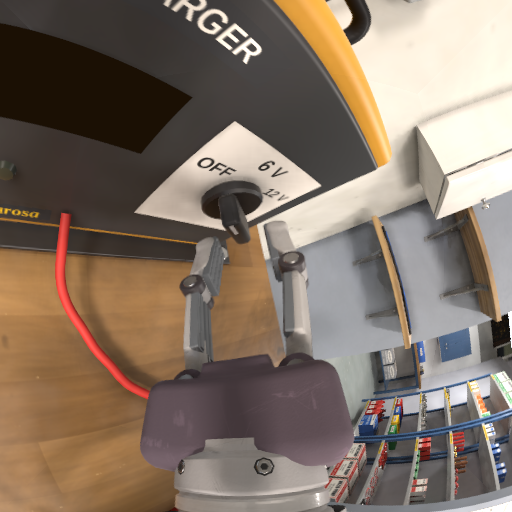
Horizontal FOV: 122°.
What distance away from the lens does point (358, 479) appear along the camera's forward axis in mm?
1495

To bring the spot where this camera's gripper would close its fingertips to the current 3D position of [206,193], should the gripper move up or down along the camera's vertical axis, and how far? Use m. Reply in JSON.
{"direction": "up", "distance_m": 0.035}

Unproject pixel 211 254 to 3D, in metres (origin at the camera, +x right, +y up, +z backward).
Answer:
(-0.023, 0.001, -0.124)

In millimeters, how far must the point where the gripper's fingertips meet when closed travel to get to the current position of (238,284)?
152

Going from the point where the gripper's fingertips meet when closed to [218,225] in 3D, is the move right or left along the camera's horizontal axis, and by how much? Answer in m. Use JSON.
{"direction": "left", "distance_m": 0.023}

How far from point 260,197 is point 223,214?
1.13 inches

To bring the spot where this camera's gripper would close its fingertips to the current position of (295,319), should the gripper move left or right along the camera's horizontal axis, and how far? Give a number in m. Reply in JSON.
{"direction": "right", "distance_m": 0.020}

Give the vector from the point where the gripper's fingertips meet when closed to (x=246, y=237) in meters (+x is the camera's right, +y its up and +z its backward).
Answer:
(0.001, 0.011, -0.014)

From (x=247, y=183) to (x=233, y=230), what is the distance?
0.091 feet

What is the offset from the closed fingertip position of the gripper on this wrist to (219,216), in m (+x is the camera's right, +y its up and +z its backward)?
(-0.017, 0.025, -0.021)

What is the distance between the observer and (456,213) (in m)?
0.73

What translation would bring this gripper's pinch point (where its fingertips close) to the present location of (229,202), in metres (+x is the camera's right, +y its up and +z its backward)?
(-0.007, 0.028, 0.007)

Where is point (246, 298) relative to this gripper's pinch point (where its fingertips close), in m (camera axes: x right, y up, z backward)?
(-0.004, -0.050, -0.151)

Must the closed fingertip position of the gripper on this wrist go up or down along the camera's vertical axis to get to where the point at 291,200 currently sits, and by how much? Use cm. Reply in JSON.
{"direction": "up", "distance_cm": 4.0}

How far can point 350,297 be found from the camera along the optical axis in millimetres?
1063

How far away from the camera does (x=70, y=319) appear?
0.381ft

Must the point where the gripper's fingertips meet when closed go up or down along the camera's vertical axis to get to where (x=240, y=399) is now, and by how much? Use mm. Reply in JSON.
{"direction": "down", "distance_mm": 34}

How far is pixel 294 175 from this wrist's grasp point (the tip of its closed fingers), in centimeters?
5.6

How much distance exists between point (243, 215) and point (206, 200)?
2.4cm

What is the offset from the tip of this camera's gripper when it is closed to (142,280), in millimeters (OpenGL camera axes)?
(-87, -21, -54)
